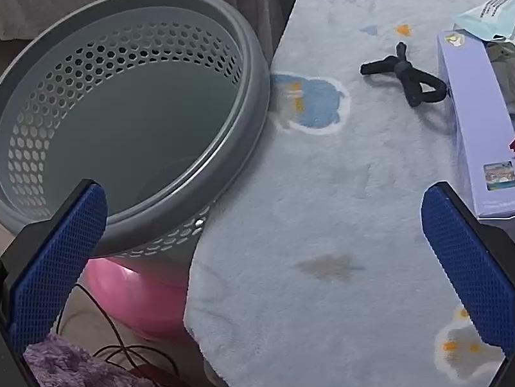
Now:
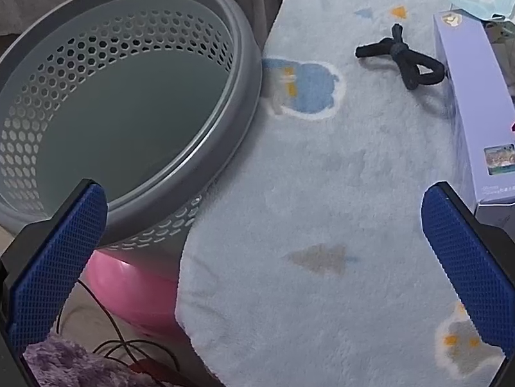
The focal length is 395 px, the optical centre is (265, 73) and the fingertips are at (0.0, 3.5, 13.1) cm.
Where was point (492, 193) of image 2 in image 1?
[491, 208]
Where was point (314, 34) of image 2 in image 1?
[321, 49]
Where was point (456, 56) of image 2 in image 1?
[458, 75]
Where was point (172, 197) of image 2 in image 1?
[183, 207]
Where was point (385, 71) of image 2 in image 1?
[389, 88]
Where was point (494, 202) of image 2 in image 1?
[493, 217]
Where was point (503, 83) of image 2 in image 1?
[502, 102]
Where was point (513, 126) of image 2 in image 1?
[511, 145]
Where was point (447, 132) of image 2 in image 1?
[448, 147]
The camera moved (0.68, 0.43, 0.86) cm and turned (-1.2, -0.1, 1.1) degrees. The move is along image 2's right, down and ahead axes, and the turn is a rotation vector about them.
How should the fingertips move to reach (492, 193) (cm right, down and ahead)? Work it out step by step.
In image 1: (491, 208)
Lens distortion: too large to triangulate
Estimated depth ≈ 14.9 cm
Right of the camera ≈ 10.1 cm
Down from the camera ≈ 5.4 cm
From the fingertips = (right, down, depth) - fingertips = (10.1, 5.4, 14.9) - (0.0, 3.5, 13.1) = (10.1, 1.9, 1.8) cm
Is that point where the fingertips would close? no
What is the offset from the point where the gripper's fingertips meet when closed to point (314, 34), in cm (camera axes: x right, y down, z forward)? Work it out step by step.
In image 1: (321, 49)
Lens distortion: small
Corrected for the turn = (321, 49) rotated by (1.2, 0.1, -1.1) degrees = (321, 40)
Shift in x = 321 - 314 = 7 px, too small to triangulate
Estimated depth ≈ 31.5 cm
Right of the camera = (x - centre x) × depth / focal length = (314 - 265) × 31.5 / 395 = 3.9 cm
Down from the camera = (y - centre y) × depth / focal length = (34 - 73) × 31.5 / 395 = -3.1 cm
From the fingertips = (right, down, depth) - fingertips = (3.9, -3.1, 31.5) - (0.0, 3.5, 13.1) = (3.9, -6.6, 18.4) cm
Is that point where the fingertips would close? no
